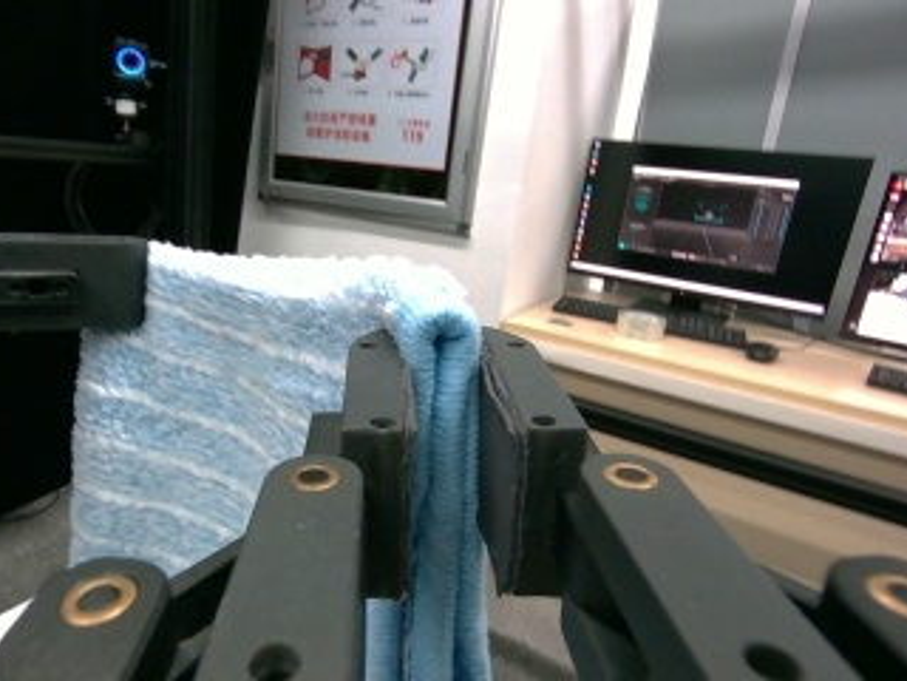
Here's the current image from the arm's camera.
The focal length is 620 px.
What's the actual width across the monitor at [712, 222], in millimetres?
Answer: Best guess: 355 millimetres.
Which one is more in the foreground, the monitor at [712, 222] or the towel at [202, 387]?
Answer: I'd say the towel.
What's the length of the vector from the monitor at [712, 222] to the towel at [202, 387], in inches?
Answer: It's about 62.3 inches.
